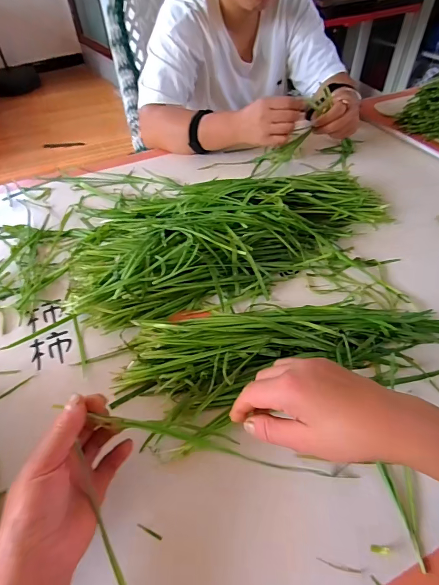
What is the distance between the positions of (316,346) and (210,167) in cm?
45.1

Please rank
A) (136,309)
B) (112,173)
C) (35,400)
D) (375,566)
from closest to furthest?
1. (375,566)
2. (35,400)
3. (136,309)
4. (112,173)

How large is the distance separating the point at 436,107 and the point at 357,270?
0.441m

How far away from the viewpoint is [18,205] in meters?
0.620

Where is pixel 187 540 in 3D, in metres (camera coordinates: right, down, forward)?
(-0.027, 0.211, 0.301)

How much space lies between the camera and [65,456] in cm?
26.3

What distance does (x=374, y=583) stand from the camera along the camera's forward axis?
281 mm

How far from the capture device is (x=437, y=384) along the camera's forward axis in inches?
14.96

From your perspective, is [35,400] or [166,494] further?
[35,400]

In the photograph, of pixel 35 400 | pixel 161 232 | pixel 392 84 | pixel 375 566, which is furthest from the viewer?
pixel 392 84

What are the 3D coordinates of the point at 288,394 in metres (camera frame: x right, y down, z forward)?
(0.049, 0.073, 0.253)

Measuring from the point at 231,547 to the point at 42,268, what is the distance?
1.370 feet

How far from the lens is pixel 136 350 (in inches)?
15.60

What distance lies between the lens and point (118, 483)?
12.93 inches

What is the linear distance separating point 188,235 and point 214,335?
15.1 centimetres

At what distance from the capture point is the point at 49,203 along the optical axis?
622mm

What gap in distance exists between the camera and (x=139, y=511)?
315mm

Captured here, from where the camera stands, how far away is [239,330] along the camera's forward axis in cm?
39.5

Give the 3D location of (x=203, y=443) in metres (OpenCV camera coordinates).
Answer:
(-0.014, 0.134, 0.313)

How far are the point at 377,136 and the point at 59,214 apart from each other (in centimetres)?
63.8

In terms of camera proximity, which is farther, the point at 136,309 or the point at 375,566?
the point at 136,309

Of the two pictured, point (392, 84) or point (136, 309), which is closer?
point (136, 309)

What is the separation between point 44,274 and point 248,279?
28.4 cm
